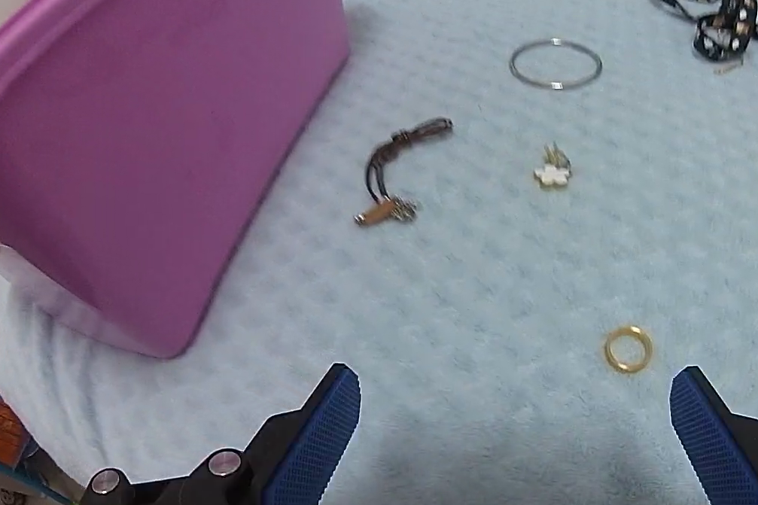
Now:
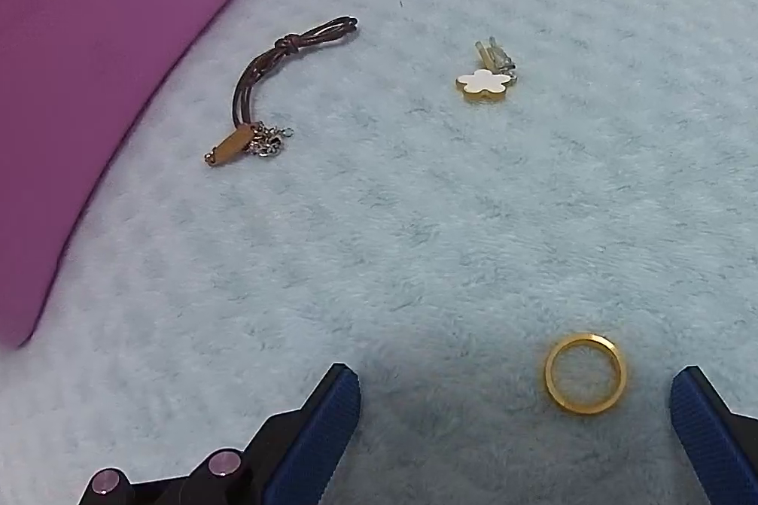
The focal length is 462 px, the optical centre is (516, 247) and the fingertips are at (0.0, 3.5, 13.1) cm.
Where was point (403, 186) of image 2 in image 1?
[507, 243]
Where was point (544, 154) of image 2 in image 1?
[595, 223]
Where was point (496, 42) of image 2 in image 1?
[557, 145]
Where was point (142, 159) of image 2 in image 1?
[287, 217]
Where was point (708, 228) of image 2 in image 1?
[697, 265]
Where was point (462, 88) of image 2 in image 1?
[538, 179]
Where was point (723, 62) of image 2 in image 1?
[709, 151]
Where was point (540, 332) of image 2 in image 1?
[601, 328]
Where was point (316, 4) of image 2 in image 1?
[408, 102]
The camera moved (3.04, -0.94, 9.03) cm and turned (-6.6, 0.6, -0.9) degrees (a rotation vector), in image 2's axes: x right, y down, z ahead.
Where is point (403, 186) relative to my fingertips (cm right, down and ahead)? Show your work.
In image 1: (507, 243)
Lens distortion: small
With the camera's turn undone = (507, 243) rotated by (6.6, -0.6, 0.9) degrees = (503, 189)
Parallax in x = 503 - 403 = 100 px
Pixels from centre = 503 - 516 = -13 px
Depth = (focal length * move right - pixels from centre * move ahead) / parallax = (462 * 3.04 - (-13) * 9.03) / 100 = (1404.48 - (-117.39)) / 100 = 1521.87 / 100 = 15.2 cm
Right of the camera = (x - centre x) * depth / focal length = (403 - 516) * 15.2 / 462 = -3.7 cm
Down from the camera = (y - centre y) * depth / focal length = (186 - 247) * 15.2 / 462 = -2.0 cm
Offset = (right, down, depth) - fingertips = (-3.7, -2.0, 15.2) - (0.0, 3.5, 13.1) = (-3.7, -5.5, 2.1) cm
Is that point where the fingertips would close? no
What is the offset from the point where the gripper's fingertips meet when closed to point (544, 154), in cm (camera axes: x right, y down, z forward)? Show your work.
In image 1: (595, 223)
Lens distortion: small
With the camera's turn undone = (595, 223) rotated by (6.6, -0.6, 0.9) degrees = (592, 170)
Parallax in x = 592 - 544 = 48 px
Pixels from centre = 592 - 516 = 76 px
Depth = (focal length * move right - pixels from centre * move ahead) / parallax = (462 * 3.04 - 76 * 9.03) / 48 = (1404.48 - 686.28) / 48 = 718.2 / 48 = 15.0 cm
Right of the camera = (x - centre x) * depth / focal length = (544 - 516) * 15.0 / 462 = 0.9 cm
Down from the camera = (y - centre y) * depth / focal length = (154 - 247) * 15.0 / 462 = -3.0 cm
Offset = (right, down, depth) - fingertips = (0.9, -3.0, 15.0) - (0.0, 3.5, 13.1) = (0.9, -6.5, 1.9) cm
Is that point where the fingertips would close? no
